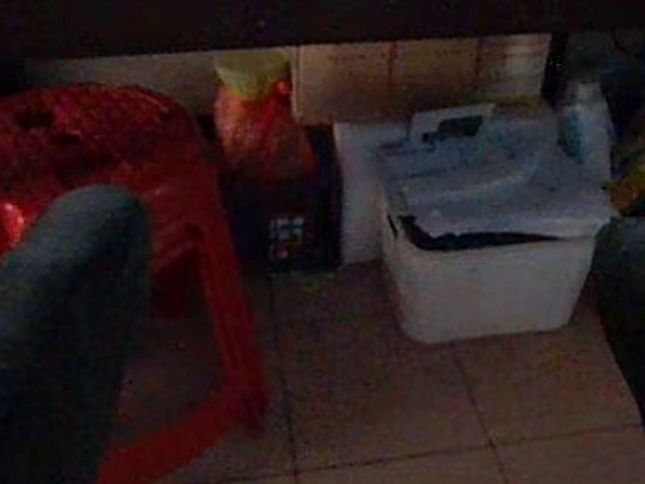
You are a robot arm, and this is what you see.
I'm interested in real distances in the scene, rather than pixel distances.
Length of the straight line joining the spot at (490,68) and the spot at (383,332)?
48.6 cm.
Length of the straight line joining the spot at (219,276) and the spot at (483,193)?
42.9 cm.
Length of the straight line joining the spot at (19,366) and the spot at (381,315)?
113.3 cm.
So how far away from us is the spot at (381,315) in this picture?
118.5 cm.
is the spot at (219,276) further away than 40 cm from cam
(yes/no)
Yes.
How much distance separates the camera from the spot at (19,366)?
6.5 cm.
